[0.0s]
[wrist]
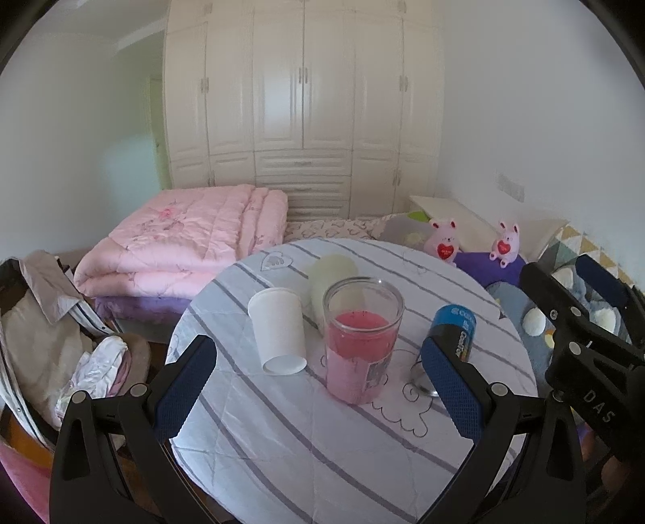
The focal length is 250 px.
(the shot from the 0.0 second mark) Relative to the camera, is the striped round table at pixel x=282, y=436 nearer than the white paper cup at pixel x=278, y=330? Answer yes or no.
yes
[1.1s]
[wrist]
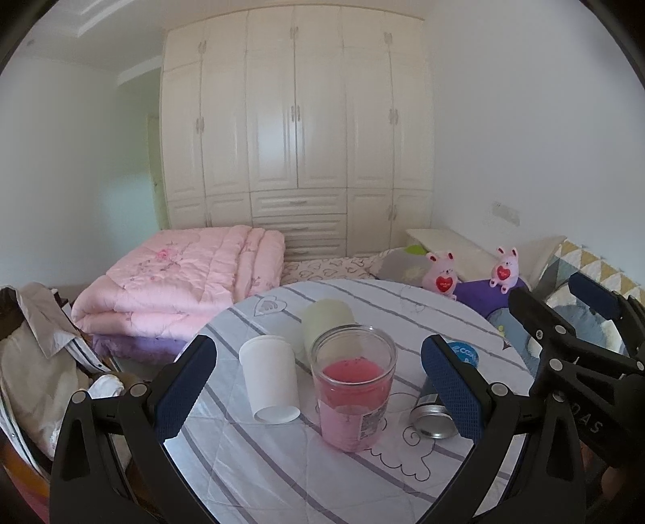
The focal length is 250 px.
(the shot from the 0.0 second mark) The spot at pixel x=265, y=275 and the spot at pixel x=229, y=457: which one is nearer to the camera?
the spot at pixel x=229, y=457
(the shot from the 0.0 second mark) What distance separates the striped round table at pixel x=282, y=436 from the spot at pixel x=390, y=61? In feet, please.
roughly 7.4 ft
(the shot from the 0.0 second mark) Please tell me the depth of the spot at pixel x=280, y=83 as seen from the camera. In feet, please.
roughly 5.0 ft
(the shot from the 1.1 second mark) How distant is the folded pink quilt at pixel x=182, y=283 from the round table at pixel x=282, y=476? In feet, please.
roughly 2.8 ft
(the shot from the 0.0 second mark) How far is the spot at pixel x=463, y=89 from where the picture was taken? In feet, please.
roughly 4.2 ft
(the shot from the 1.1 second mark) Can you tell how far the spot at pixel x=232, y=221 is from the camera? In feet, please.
roughly 6.5 ft
